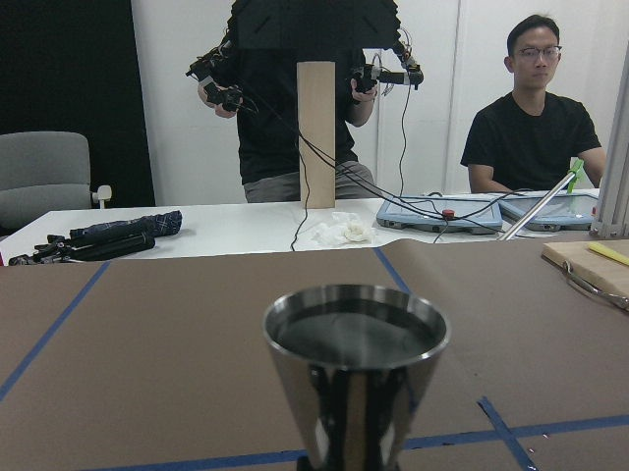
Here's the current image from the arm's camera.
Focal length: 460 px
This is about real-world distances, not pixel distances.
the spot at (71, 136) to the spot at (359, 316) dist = 2315 millimeters
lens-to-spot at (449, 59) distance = 2511 millimeters
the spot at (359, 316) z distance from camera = 193 millimeters
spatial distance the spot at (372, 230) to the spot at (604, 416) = 780 millimeters
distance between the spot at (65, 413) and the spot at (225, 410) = 129 millimeters
